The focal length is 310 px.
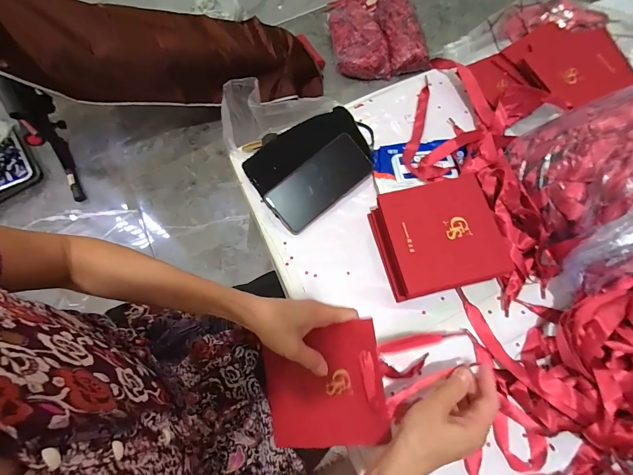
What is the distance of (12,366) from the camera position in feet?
0.61

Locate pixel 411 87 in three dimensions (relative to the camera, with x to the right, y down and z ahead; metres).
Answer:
(0.172, -0.271, 0.565)

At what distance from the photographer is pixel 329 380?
365 millimetres

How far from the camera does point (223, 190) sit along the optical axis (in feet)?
4.78

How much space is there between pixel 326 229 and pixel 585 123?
364mm

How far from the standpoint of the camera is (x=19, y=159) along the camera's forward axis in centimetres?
144.9

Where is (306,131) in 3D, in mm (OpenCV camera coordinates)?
(-15, -166, 487)

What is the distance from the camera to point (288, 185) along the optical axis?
18.99 inches

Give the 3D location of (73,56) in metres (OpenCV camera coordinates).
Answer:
(-0.802, -0.599, 1.030)

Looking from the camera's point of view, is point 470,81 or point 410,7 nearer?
point 470,81

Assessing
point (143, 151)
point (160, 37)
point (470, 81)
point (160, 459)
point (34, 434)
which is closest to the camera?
point (34, 434)

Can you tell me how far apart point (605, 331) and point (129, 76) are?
4.720ft

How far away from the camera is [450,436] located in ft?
0.98

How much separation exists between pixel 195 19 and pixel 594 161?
164.1 cm

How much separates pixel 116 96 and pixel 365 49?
1.09 metres

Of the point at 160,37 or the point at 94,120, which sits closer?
the point at 160,37

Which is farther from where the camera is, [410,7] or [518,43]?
[410,7]

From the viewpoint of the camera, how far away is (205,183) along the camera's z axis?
1494 mm

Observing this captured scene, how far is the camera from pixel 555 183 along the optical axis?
412 millimetres

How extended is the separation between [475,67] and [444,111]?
8.7cm

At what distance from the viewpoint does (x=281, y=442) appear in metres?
0.37

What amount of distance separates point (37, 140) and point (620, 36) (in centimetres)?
167.4

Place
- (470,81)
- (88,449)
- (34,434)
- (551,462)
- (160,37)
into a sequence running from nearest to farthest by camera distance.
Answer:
(34,434) → (88,449) → (551,462) → (470,81) → (160,37)
